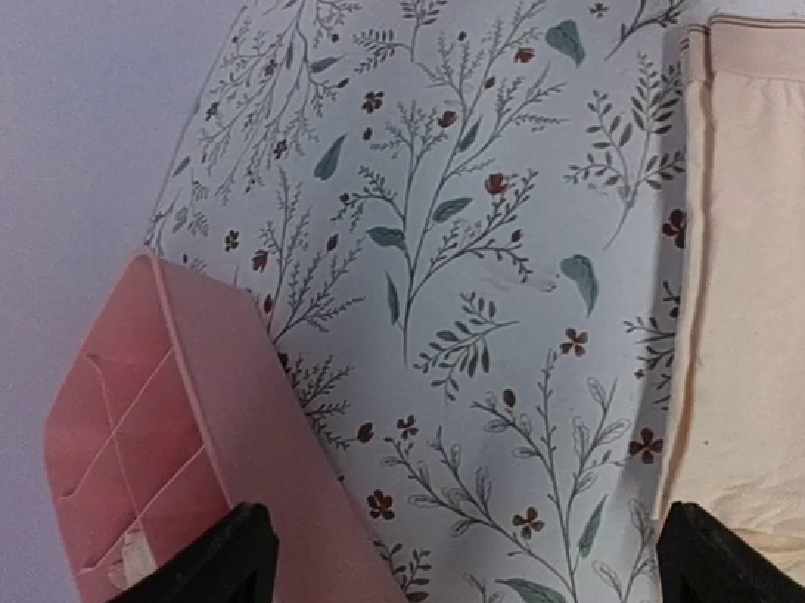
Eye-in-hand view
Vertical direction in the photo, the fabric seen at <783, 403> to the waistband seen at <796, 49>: up.
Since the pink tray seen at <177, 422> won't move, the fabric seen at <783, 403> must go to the left in the image to meet it.
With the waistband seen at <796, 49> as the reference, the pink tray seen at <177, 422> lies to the left in the picture.
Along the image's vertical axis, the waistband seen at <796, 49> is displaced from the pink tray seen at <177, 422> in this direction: up.
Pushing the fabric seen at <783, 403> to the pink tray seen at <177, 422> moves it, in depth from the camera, farther
